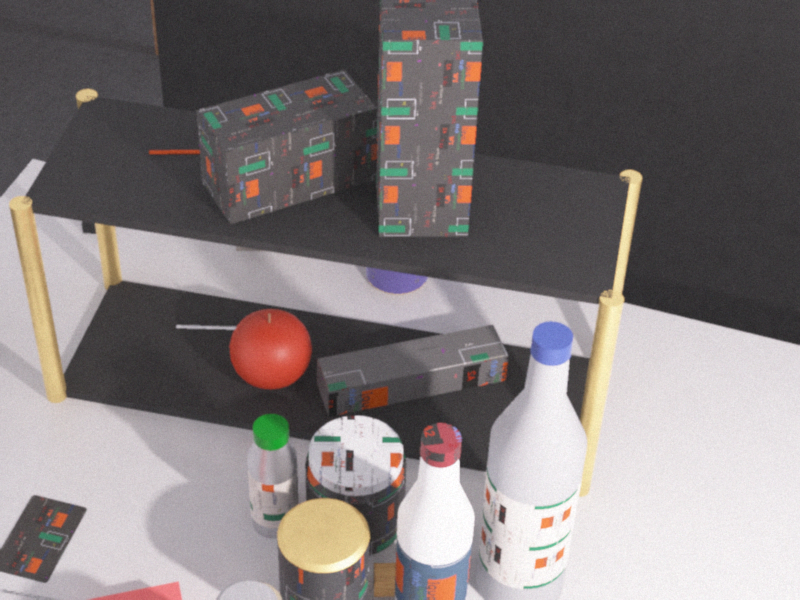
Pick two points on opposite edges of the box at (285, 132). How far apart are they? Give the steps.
Actual size: about 9.8 cm
Edges: (274, 89), (304, 200)
Size in pixels = sqrt((304 - 274)^2 + (200 - 89)^2) = 115 px
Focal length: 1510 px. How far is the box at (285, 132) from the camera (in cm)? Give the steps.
Distance from the camera = focal length * actual size / size in pixels = 1510 * 9.8 / 115 = 128.7 cm
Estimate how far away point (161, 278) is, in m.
1.58
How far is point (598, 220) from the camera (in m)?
1.30
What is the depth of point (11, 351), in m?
1.50
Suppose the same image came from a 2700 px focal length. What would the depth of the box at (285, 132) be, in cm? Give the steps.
Distance from the camera = focal length * actual size / size in pixels = 2700 * 9.8 / 115 = 230.1 cm
